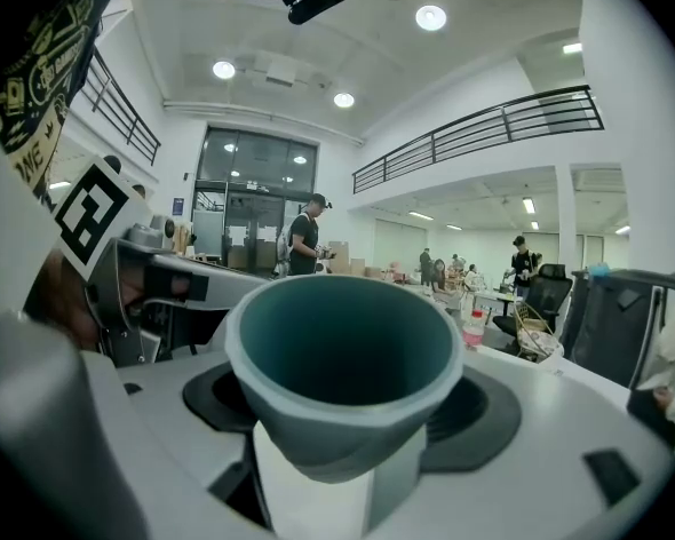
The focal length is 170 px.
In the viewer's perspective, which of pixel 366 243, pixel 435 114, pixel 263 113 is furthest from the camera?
pixel 366 243

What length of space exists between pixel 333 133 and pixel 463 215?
4938 millimetres

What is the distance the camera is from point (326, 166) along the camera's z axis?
16.975ft

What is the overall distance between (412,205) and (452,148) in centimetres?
202.8

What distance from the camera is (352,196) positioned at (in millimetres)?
5629

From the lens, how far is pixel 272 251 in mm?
5107

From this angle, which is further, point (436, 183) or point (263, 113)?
point (263, 113)

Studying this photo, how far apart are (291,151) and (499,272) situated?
25.581 ft

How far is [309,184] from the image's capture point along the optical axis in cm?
531.9

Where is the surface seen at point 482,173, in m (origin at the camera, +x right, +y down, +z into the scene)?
(2.251, -1.488, 1.964)

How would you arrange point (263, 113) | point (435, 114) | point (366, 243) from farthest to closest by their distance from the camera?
point (366, 243) > point (263, 113) > point (435, 114)

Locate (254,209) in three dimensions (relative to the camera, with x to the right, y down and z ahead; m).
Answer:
(-2.461, -1.758, 4.659)

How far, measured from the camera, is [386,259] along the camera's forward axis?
259.95 inches

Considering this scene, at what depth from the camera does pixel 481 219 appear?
4.197 m

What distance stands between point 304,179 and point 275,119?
2.115 m

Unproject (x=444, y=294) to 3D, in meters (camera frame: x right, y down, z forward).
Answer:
(2.038, 0.486, 2.968)

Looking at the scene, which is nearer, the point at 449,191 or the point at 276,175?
the point at 449,191

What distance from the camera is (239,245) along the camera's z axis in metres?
4.623

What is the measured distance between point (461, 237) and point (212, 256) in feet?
27.162

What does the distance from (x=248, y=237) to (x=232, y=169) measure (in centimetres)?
208.7

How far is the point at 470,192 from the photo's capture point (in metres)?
2.721

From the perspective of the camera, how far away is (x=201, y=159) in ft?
12.150

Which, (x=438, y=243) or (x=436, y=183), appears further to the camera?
(x=438, y=243)
